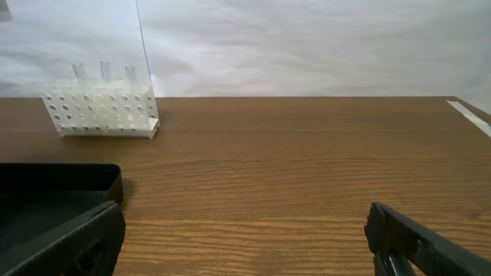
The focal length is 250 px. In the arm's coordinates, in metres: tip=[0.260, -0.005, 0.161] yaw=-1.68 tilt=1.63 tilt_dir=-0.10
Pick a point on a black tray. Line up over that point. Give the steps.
Black tray: at (50, 192)
Going straight down, the gripper lands: below the image
Gap right in the image ~ -0.279 m
Gap up in the image ~ 0.167 m
Image right, in the arm's axes = (cos(yaw), sin(yaw)) = (cos(-1.68), sin(-1.68)) = (-0.109, -0.994)
Image up, in the arm's axes = (-sin(yaw), cos(yaw)) = (0.994, -0.109)
Move = gap right * image right + gap up * image up = -0.279 * (-0.109, -0.994) + 0.167 * (0.994, -0.109) = (0.196, 0.259) m
Target = tip + move = (0.260, -0.005) + (0.196, 0.259) = (0.456, 0.254) m
Distance to move = sqrt(0.196**2 + 0.259**2) = 0.325 m
Lined up already (within 0.02 m)? 0.325 >= 0.02, so no
